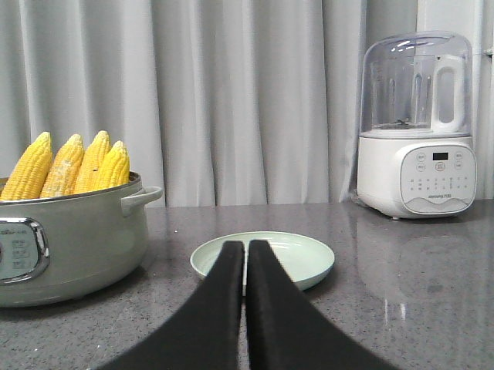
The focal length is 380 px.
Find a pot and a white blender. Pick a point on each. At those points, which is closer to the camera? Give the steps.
Pot: pixel (67, 247), depth ≈ 43.7 cm
White blender: pixel (417, 173), depth ≈ 72.3 cm
Compare the depths: 43.7 < 72.3
Closer to the camera: pot
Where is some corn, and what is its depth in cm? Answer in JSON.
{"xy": [26, 180], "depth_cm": 55.9}
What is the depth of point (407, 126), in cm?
80.7
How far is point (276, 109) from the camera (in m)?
0.93
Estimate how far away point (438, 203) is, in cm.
73.5
